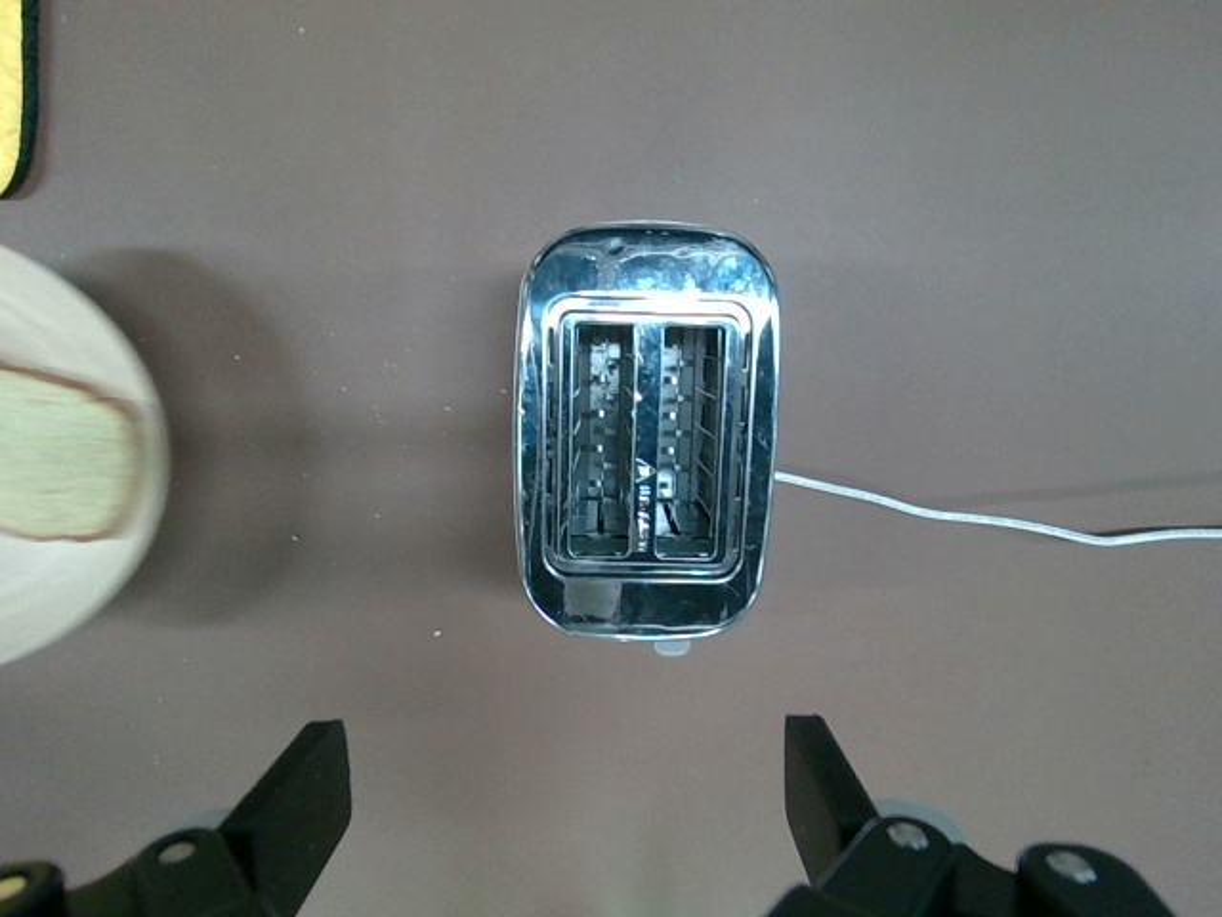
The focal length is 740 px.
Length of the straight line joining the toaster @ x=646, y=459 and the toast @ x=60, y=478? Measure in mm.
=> 494 mm
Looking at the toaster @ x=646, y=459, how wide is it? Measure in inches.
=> 6.0 in
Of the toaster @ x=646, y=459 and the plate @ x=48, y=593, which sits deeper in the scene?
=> The plate
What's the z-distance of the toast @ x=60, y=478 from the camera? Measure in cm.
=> 59.4 cm
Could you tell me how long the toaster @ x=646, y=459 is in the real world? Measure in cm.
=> 24.6 cm
